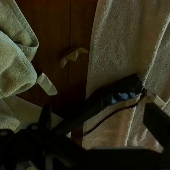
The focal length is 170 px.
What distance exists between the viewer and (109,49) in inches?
18.05

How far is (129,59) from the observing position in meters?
0.493

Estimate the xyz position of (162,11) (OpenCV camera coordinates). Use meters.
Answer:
(0.181, -0.173, 0.431)

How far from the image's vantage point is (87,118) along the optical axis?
1.642ft

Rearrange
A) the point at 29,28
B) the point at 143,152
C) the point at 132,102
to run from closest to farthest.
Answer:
the point at 143,152
the point at 29,28
the point at 132,102

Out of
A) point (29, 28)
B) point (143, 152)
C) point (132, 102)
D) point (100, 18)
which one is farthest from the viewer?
point (132, 102)

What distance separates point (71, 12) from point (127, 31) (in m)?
0.151

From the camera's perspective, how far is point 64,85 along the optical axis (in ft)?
1.586

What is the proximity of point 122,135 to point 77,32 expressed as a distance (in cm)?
42.4

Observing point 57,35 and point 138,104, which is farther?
point 138,104

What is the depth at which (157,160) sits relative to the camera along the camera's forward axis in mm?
89

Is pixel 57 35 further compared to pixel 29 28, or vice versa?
pixel 57 35

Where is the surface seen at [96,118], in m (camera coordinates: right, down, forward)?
(0.038, 0.112, 0.594)

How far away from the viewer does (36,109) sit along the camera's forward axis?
0.496m

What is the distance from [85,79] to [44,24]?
18.9 cm

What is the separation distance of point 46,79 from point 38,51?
0.077 metres

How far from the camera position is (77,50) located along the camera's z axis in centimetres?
41.7

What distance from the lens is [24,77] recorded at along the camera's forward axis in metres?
0.384

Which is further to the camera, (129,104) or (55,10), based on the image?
(129,104)

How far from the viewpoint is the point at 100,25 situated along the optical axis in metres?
0.411

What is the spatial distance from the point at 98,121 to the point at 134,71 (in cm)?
20.9

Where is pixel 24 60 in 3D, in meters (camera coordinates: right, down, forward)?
(-0.138, -0.057, 0.381)

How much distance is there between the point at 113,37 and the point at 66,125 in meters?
0.274
